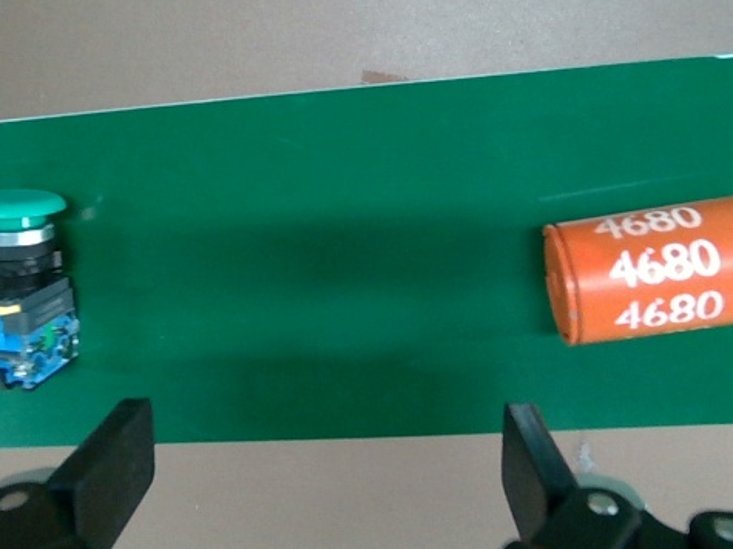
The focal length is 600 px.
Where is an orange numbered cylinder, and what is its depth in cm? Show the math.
Location: (716, 261)
Endpoints: (670, 205), (687, 329)
Apparent span = √((687 - 670)² + (329 - 205)²) = 125 px
True span ≈ 4.5 cm
Distance from the camera = focal length × true span / apparent span = 600 × 4.5 / 125 = 21.6 cm
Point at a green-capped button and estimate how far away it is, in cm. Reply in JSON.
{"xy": [10, 210], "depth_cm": 23.4}
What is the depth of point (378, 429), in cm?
25.6
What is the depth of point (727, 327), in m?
0.238
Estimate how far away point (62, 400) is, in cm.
26.6
